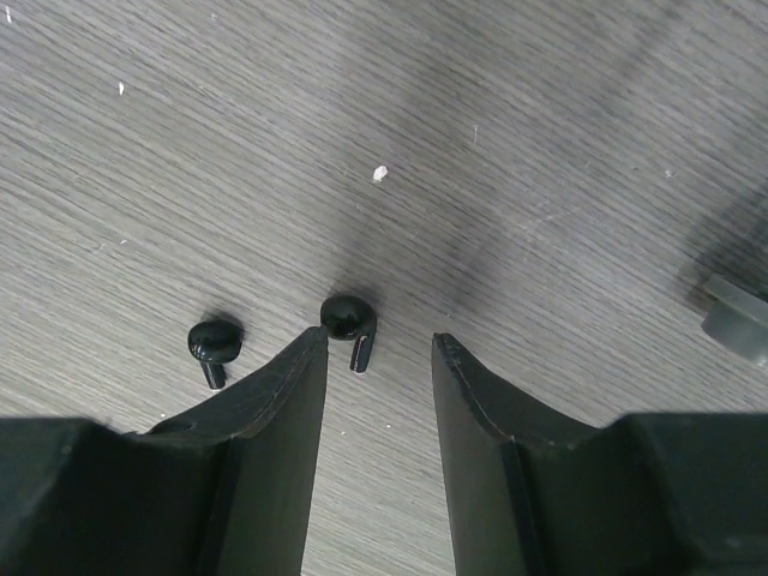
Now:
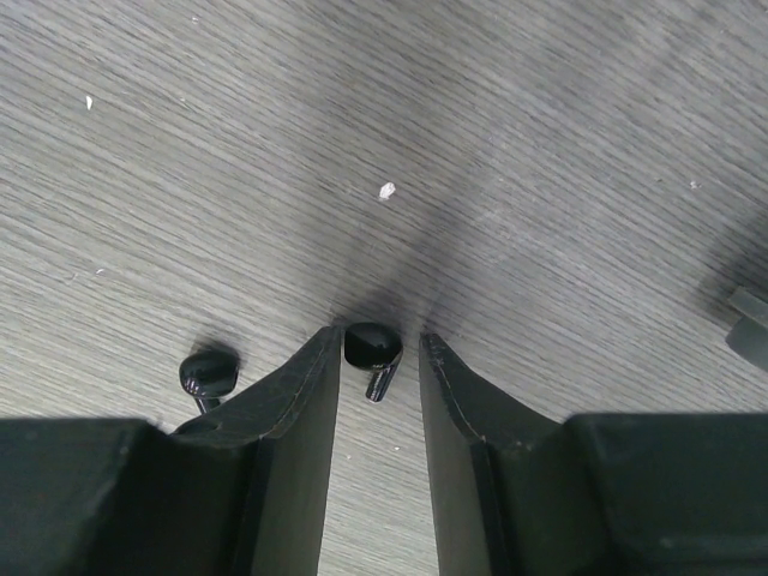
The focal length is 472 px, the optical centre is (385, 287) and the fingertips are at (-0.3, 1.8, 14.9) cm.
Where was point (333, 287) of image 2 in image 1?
[329, 263]
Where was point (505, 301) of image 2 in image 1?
[491, 283]
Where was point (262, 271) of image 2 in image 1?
[266, 246]
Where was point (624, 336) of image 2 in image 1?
[606, 322]
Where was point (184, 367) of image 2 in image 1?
[192, 334]
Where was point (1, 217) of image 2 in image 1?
[42, 190]
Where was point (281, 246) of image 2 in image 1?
[283, 223]
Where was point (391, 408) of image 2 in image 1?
[384, 385]
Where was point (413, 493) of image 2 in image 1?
[404, 473]
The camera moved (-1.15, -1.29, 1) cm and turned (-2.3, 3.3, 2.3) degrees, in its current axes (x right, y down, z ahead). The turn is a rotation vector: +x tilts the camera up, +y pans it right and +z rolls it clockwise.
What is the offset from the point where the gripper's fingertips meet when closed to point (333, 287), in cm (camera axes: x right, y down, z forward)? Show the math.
In image 1: (329, 263)
Lens distortion: small
Corrected for the turn = (329, 263) rotated by (2.3, -3.3, -2.3) degrees = (300, 247)
Disparity in y = 247 - 287 = -40 px
Pixels from centre = 247 - 287 = -40 px
Depth = (focal length × move down - pixels from centre × move ahead) / disparity = (472 × (-1.29) - (-40) × 1) / (-40) = (-608.88 - (-40)) / (-40) = -568.88 / (-40) = 14.2 cm
Right of the camera = (x - centre x) × depth / focal length = (333 - 385) × 14.2 / 472 = -1.6 cm
Down from the camera = (y - centre y) × depth / focal length = (287 - 287) × 14.2 / 472 = 0.0 cm
From the fingertips = (right, down, depth) - fingertips = (-1.6, 0.0, 14.2) - (-0.3, 1.8, 14.9) = (-1.3, -1.8, -0.7) cm
Between the fingers? maybe
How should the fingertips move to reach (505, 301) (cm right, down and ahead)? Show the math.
In image 1: (491, 283)
Lens distortion: small
Corrected for the turn = (491, 283) rotated by (2.3, -3.3, -2.3) degrees = (462, 261)
Disparity in x = 462 - 505 = -43 px
Pixels from centre = 462 - 385 = 77 px
Depth = (focal length × move right - pixels from centre × move ahead) / disparity = (472 × (-1.15) - 77 × 1) / (-43) = (-542.8 - 77) / (-43) = -619.8 / (-43) = 14.4 cm
Right of the camera = (x - centre x) × depth / focal length = (505 - 385) × 14.4 / 472 = 3.7 cm
Down from the camera = (y - centre y) × depth / focal length = (301 - 287) × 14.4 / 472 = 0.4 cm
From the fingertips = (right, down, depth) - fingertips = (3.7, 0.4, 14.4) - (-0.3, 1.8, 14.9) = (4.0, -1.4, -0.5) cm
Between the fingers? maybe
